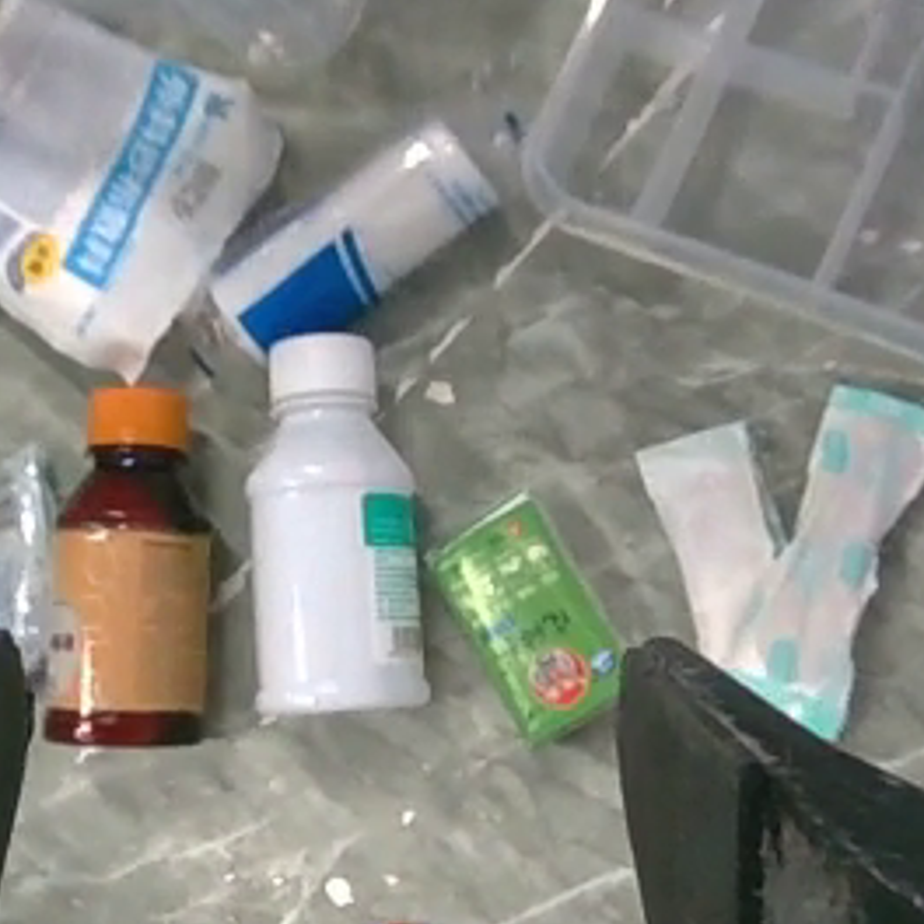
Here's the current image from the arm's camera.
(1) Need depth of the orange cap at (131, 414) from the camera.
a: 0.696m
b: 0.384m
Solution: b
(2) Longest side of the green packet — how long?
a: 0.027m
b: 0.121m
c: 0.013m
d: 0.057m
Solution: d
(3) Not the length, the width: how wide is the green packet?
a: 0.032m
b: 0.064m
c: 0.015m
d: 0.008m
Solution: a
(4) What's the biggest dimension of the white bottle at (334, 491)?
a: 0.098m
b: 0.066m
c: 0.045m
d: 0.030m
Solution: a
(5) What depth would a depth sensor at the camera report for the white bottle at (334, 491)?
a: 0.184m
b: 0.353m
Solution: b
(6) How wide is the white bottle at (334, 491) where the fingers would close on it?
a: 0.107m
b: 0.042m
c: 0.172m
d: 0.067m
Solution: b
